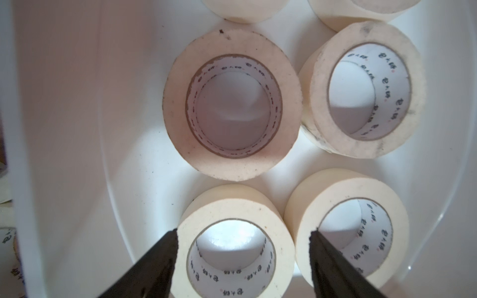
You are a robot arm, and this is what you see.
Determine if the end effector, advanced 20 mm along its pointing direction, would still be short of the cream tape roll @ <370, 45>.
yep
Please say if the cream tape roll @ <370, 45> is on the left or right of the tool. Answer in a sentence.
The cream tape roll @ <370, 45> is positioned to the gripper's right.
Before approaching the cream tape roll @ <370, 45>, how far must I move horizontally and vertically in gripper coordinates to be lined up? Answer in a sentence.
To center the cream tape roll @ <370, 45> on the tool axis, the gripper moves 78 mm right and 93 mm up.
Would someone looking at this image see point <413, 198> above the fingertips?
Yep.
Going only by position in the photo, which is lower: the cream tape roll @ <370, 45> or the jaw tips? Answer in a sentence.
The jaw tips are lower in the photo.
